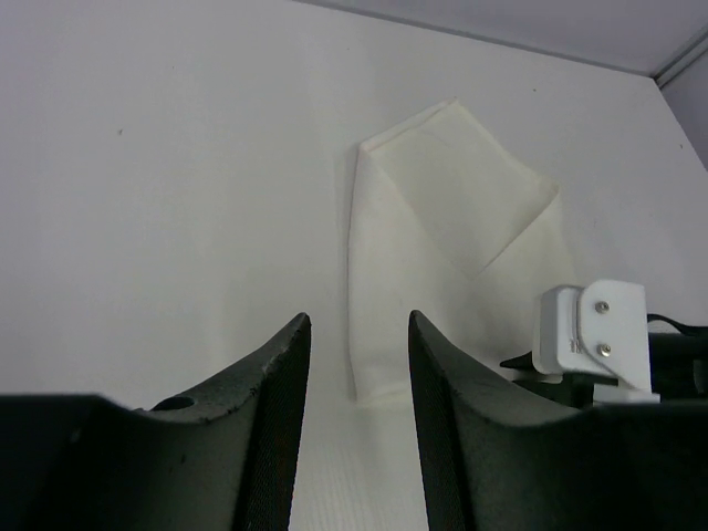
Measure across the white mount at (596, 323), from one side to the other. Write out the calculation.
True span: about 4.5 cm
Edges: (591, 374), (601, 279)
Span in the image = sqrt((601 - 591)^2 + (374 - 279)^2) = 96 px
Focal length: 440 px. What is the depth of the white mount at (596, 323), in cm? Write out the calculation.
Distance = focal length * true span / span in the image = 440 * 4.5 / 96 = 20.6 cm
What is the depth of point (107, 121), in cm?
34.1
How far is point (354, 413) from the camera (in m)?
0.31
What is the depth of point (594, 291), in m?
0.20
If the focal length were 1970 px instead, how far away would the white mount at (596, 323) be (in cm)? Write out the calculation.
Distance = focal length * true span / span in the image = 1970 * 4.5 / 96 = 92.3 cm
